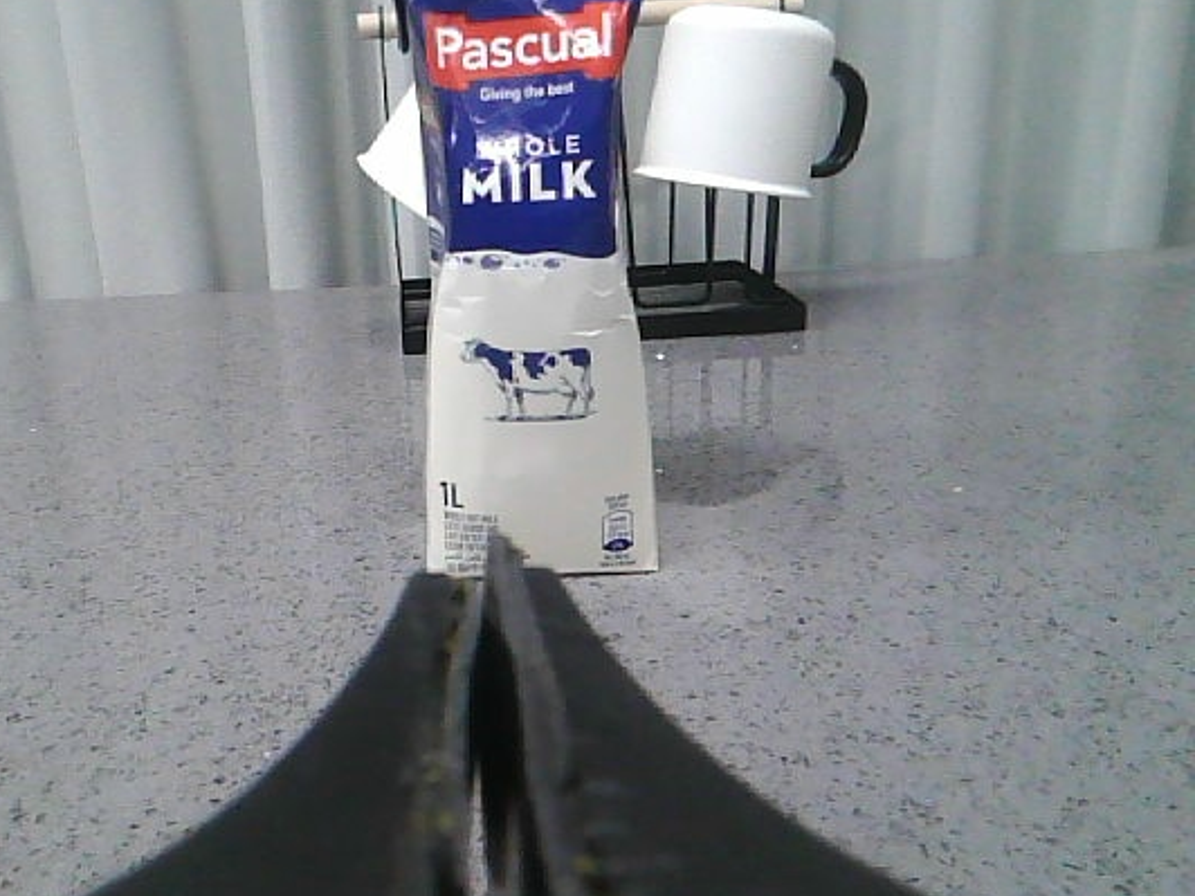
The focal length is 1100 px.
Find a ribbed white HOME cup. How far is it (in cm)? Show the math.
Pixel: (742, 72)
Endpoints: (722, 186), (758, 10)
Span in the image = √((758 - 722)² + (186 - 10)²) = 180 px
True span ≈ 8.5 cm
Depth = focal length × true span / span in the image = 1100 × 8.5 / 180 = 51.9 cm
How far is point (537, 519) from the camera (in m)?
0.34
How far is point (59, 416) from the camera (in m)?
0.54
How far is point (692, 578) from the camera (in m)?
0.35
